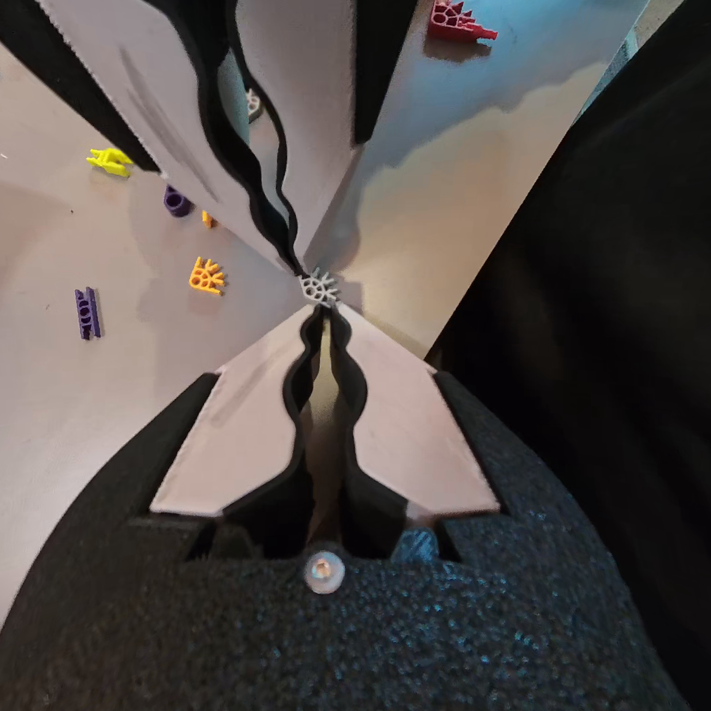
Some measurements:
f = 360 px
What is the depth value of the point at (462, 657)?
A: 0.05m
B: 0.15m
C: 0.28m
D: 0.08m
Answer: A
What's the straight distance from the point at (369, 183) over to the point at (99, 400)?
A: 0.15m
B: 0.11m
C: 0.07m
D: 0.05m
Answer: A
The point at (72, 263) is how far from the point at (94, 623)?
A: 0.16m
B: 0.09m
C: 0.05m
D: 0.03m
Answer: A
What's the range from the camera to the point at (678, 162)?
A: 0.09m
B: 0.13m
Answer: B
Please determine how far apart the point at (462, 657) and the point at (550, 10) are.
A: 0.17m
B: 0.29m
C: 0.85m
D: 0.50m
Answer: B
